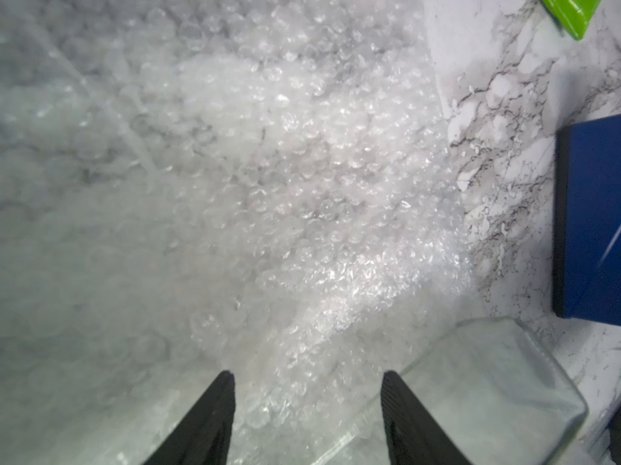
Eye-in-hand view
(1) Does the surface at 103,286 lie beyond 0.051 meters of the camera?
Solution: Yes.
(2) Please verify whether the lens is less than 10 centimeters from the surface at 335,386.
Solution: No.
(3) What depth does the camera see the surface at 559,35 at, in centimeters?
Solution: About 20.5 centimeters.
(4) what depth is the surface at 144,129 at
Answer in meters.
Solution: About 0.095 meters.
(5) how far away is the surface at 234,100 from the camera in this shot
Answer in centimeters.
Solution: About 10.7 centimeters.
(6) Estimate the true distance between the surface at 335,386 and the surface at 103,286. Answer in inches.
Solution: About 4.6 inches.
